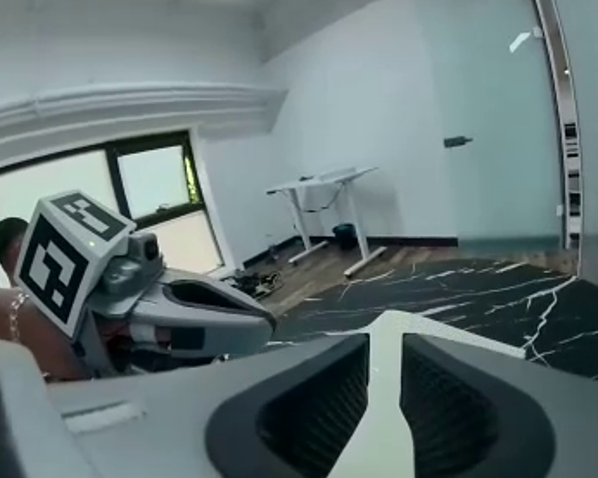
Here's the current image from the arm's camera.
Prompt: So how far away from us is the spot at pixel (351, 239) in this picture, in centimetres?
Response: It's 299.8 cm away.

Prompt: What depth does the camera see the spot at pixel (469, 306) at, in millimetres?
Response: 444 mm, roughly.

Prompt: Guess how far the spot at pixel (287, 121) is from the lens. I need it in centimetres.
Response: Around 311.9 cm.

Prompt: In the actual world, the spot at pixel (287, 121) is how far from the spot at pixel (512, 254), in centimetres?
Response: It comes to 288.0 cm.

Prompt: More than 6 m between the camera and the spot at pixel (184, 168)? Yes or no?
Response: No

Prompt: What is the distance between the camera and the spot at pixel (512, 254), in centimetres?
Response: The camera is 162.7 cm from the spot at pixel (512, 254).

